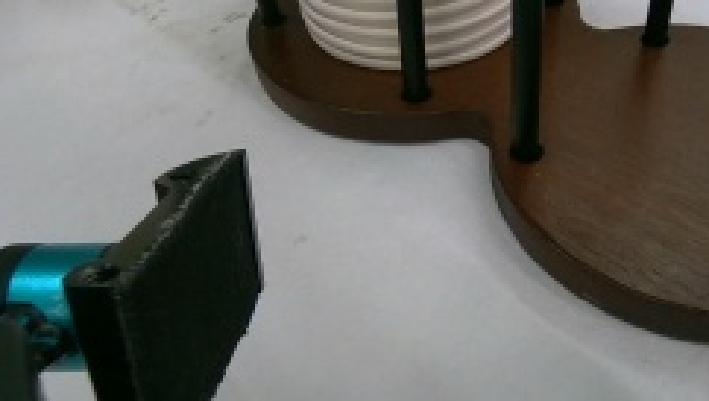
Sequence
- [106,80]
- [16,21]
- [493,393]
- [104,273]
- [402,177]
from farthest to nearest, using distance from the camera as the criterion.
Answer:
[16,21]
[106,80]
[402,177]
[493,393]
[104,273]

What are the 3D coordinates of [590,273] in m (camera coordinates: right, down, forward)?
(0.050, 0.016, 0.129)

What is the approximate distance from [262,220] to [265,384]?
0.047 metres

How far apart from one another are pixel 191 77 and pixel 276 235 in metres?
0.080

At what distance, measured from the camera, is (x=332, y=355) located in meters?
0.136

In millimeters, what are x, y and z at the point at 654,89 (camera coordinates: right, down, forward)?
(82, -30, 165)

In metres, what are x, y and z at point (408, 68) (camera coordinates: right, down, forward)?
(0.015, -0.035, 0.169)

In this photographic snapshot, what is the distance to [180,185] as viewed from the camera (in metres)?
0.092

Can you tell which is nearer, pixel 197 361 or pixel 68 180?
pixel 197 361

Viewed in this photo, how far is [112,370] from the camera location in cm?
7.1

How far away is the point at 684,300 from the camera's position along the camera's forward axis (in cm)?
11.9

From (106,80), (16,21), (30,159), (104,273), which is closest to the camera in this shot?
(104,273)

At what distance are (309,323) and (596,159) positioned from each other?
7.9 centimetres

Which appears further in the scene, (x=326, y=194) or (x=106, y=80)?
(x=106, y=80)

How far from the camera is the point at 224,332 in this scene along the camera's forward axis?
0.309 feet

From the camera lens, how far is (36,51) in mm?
243

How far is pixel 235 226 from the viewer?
0.329 ft

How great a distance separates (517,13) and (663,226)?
56 millimetres

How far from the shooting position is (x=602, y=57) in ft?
0.582

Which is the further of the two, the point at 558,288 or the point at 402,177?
the point at 402,177

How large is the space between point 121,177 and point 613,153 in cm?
13.3

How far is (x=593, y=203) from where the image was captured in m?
0.141
